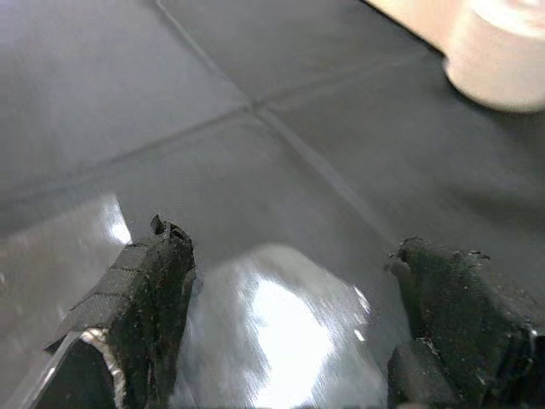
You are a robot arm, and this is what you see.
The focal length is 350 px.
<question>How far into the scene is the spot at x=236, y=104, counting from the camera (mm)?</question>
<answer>203mm.</answer>
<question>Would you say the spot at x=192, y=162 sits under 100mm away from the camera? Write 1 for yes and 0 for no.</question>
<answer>0</answer>
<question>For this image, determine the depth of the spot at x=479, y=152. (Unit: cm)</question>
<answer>17.5cm.</answer>
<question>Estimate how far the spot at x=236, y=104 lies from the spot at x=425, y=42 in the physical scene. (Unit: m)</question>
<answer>0.144m.</answer>
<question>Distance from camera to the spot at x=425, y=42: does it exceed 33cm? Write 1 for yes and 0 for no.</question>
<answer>0</answer>
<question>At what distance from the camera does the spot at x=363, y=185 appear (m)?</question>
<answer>0.161m.</answer>
